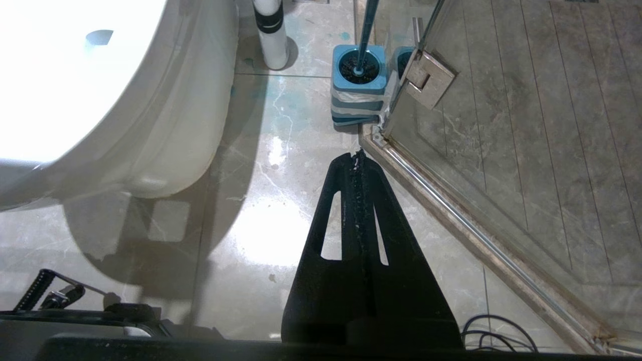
| range to the holder at 356,88 | 22.1 inches |
| range to the point at 281,104 | 29.6 inches |
| range to the point at 617,329 | 20.9 inches |
| range to the point at 198,313 | 24.3 inches |
| range to the point at 111,280 | 25.0 inches |
| range to the point at 228,177 | 27.5 inches |
| the point at 439,226 range from camera | 26.0 inches |
| the point at 307,44 depth estimate | 31.7 inches |
